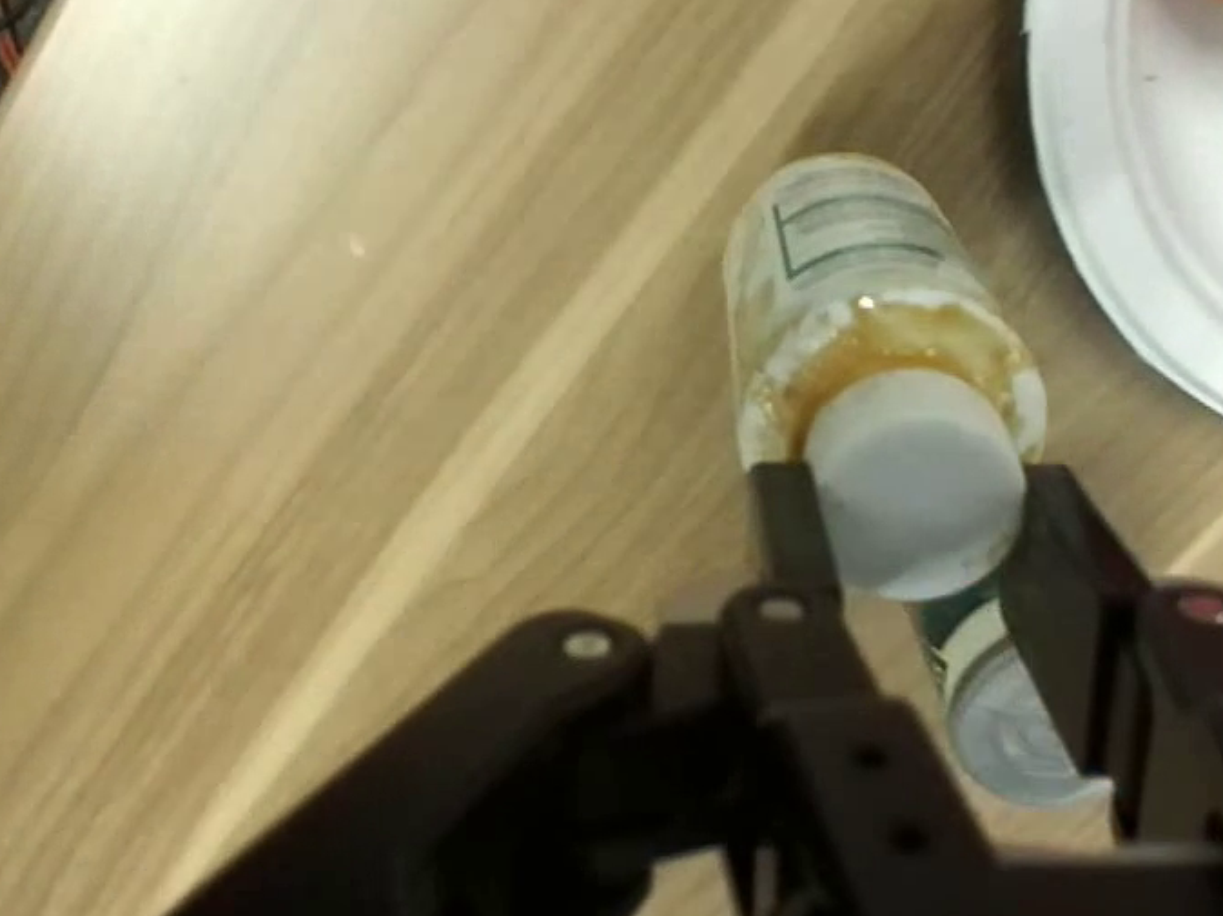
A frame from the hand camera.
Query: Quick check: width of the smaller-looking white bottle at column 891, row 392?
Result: 4.0 centimetres
